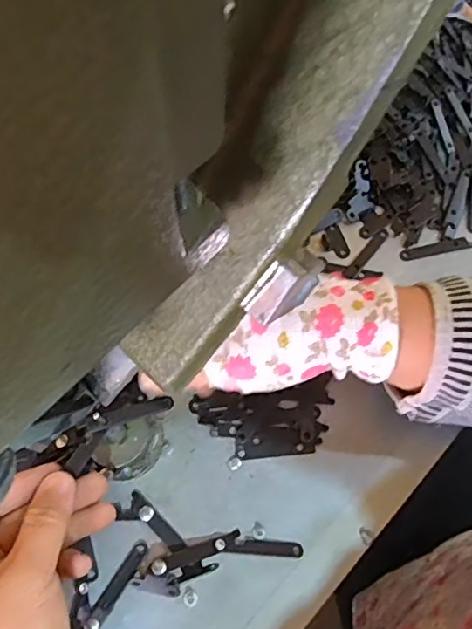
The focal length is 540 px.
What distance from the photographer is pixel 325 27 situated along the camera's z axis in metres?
0.117

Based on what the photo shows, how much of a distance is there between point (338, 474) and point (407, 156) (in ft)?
0.806

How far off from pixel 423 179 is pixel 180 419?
10.12 inches

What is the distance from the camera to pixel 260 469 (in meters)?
0.337

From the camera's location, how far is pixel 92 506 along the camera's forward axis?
0.927 feet

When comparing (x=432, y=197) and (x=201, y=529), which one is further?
(x=432, y=197)

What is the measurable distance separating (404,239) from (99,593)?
30.7 cm

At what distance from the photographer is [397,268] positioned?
0.388 meters

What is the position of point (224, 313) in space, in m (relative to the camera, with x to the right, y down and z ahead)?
(-0.003, 0.000, 0.161)

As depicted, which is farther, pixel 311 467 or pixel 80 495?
pixel 311 467

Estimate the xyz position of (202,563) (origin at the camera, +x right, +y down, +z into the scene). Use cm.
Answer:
(-1.9, 14.4, 31.4)

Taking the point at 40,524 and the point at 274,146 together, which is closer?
the point at 274,146

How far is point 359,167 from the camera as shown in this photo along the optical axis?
40.7 cm

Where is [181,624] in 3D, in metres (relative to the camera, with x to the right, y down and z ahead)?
(-0.031, 0.175, 0.306)

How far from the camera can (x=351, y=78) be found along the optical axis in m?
0.118

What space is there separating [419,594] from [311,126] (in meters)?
0.387

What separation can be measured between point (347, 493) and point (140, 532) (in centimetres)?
12.7

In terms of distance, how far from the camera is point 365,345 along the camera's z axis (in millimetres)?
264

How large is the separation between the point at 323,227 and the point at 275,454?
169 millimetres

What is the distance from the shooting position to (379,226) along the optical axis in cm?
40.0

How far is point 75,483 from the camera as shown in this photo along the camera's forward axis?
11.02 inches

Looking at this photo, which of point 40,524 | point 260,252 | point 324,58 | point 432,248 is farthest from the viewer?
point 432,248

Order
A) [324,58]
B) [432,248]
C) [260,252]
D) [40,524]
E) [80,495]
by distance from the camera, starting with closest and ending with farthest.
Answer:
[324,58], [260,252], [40,524], [80,495], [432,248]
